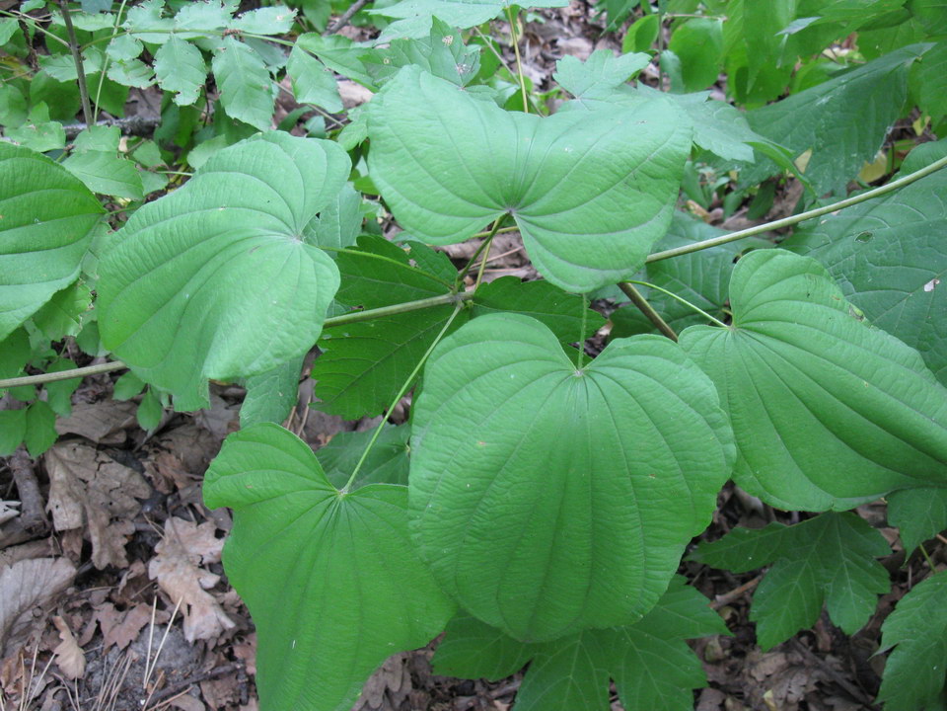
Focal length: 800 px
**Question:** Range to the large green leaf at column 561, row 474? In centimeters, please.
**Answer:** 20.4 centimeters.

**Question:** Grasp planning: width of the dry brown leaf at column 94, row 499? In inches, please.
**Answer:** 1.8 inches.

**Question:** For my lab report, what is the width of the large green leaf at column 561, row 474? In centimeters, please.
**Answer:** 8.3 centimeters.

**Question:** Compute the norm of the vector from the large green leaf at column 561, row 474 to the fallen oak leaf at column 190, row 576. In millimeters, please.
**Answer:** 235 millimeters.

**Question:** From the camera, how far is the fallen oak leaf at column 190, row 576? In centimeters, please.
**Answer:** 36.8 centimeters.

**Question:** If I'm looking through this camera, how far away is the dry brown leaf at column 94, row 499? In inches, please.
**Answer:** 14.6 inches.

